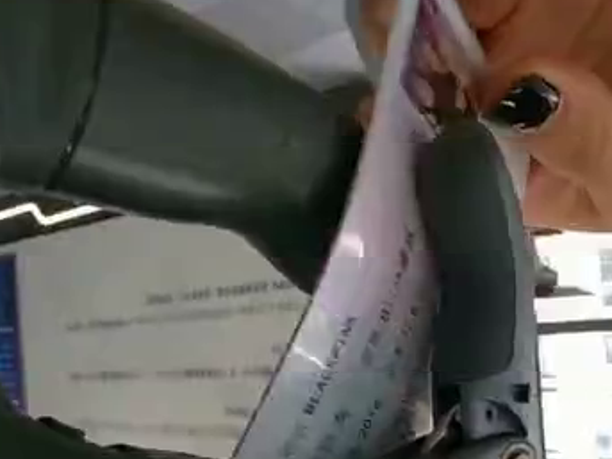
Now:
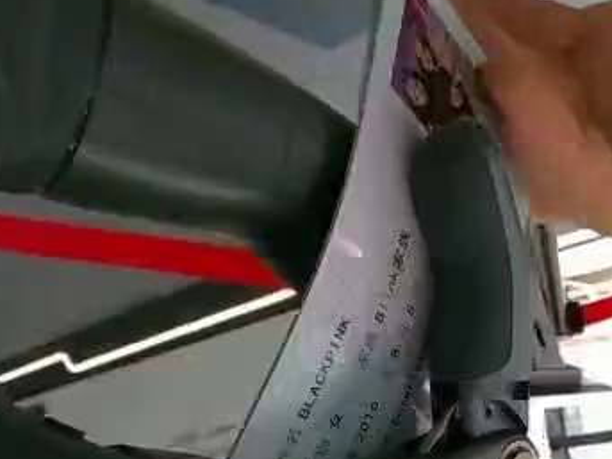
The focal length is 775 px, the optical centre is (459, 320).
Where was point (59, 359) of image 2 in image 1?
[28, 210]
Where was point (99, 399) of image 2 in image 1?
[71, 257]
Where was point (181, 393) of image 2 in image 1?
[154, 253]
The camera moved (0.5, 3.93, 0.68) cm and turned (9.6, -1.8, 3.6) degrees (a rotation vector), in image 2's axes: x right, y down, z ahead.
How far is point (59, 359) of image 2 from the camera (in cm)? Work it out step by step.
In image 1: (28, 210)
Lens distortion: small
Without the rotation = (28, 210) rotated by (-9.6, 1.8, -3.6) degrees = (60, 367)
Parallax in y = 367 - 359 = 8 px, too small to triangulate
Depth by eye ≈ 514.9 cm
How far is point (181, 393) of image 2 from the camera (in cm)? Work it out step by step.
In image 1: (154, 253)
Lens distortion: small
Without the rotation = (154, 253) rotated by (-9.6, 1.8, -3.6) degrees = (182, 401)
Parallax in y = 401 - 393 = 8 px, too small to triangulate
Depth by eye ≈ 422.5 cm
